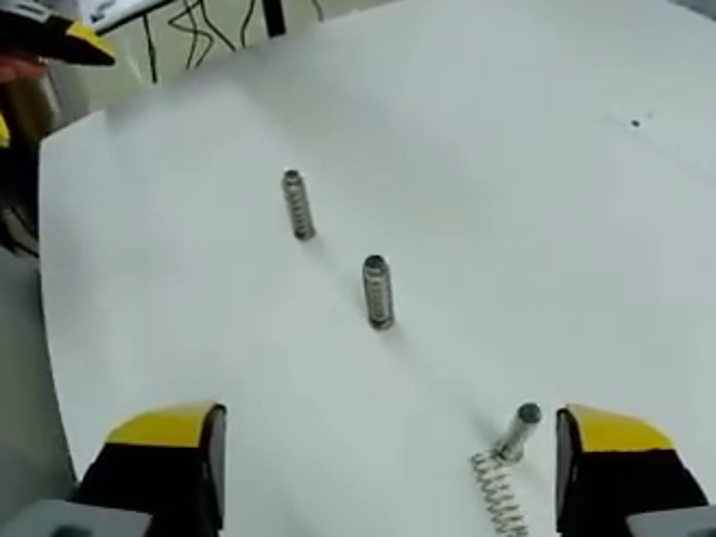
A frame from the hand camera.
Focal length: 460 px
### Report the depth value at point [57, 470].
A) 108.8 centimetres B) 25.2 centimetres C) 52.4 centimetres
B

### hey which is further back, point [201, 173] or point [313, 485]
A) point [201, 173] B) point [313, 485]
A

### does point [378, 103] sit further than 30 centimetres away from the lens
A) No B) Yes
B

### depth of point [509, 94]
A) 95.2 centimetres B) 46.5 centimetres
B

### Identify the one closer to the camera: point [597, 241] or point [621, 125].
A) point [597, 241] B) point [621, 125]
A

### How distant is point [509, 94] from point [621, 125]?
A) 8.7 centimetres B) 12.9 centimetres C) 19.1 centimetres D) 28.2 centimetres
B

